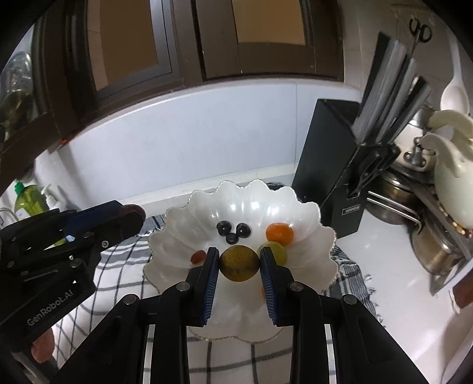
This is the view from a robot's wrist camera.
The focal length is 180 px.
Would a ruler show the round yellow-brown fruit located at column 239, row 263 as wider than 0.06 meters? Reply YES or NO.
NO

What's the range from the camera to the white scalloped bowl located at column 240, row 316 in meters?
In camera coordinates, the white scalloped bowl located at column 240, row 316 has a depth of 0.213 meters.

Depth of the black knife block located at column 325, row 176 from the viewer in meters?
Relative to the camera, the black knife block located at column 325, row 176 sits at a depth of 0.254 meters.

